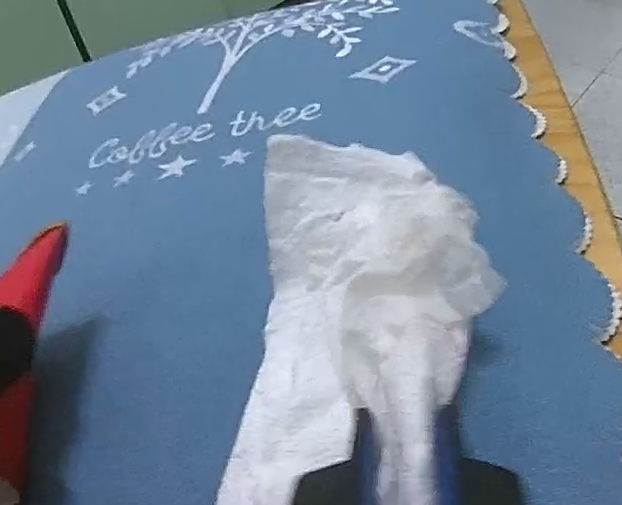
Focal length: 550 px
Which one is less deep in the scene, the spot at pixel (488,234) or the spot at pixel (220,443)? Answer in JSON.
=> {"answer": "spot at pixel (220,443)"}
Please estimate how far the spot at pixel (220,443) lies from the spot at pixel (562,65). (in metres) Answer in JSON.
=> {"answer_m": 1.344}
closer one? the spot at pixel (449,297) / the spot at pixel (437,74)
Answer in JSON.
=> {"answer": "spot at pixel (449,297)"}
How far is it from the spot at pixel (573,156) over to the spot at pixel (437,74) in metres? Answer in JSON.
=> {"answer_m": 0.079}
